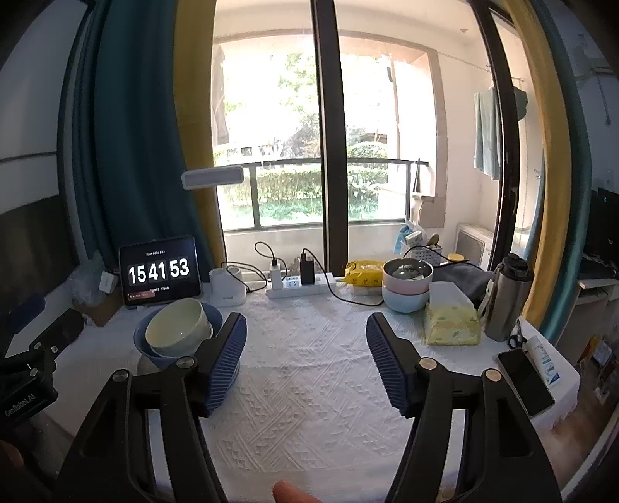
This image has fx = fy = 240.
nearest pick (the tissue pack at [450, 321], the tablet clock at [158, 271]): the tissue pack
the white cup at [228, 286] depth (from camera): 61.4 centimeters
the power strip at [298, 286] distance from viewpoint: 63.2 centimeters
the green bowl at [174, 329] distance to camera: 36.1 centimeters
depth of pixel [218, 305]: 58.4 centimeters
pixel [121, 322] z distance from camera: 47.3 centimeters
